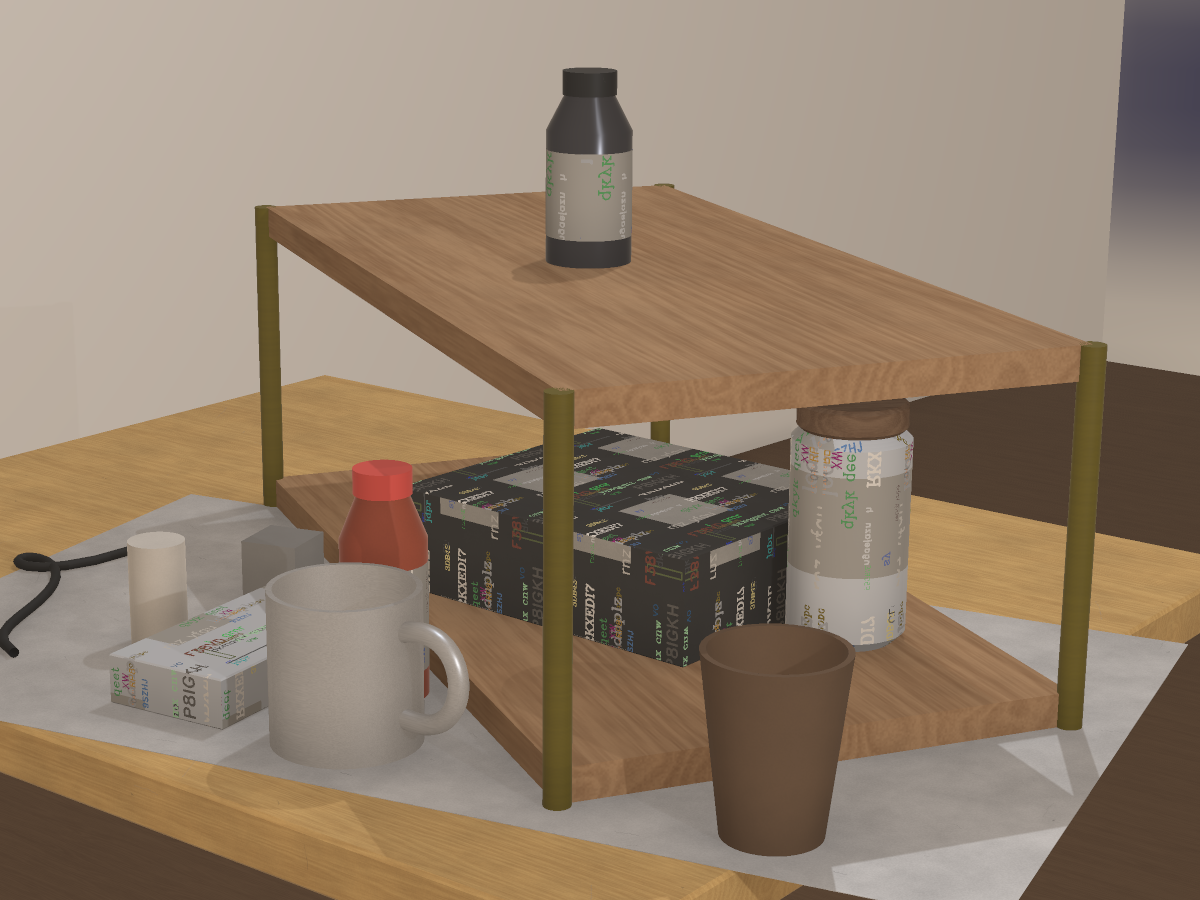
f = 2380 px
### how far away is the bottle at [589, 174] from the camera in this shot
1.3m.

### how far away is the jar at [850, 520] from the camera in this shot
1.2m.

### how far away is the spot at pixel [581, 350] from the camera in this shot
1.1m.

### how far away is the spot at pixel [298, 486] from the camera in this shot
1.5m.

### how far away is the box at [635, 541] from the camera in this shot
1.2m.

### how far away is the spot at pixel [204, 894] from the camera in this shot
3.0m.

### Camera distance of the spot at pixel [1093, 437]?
1.1m.

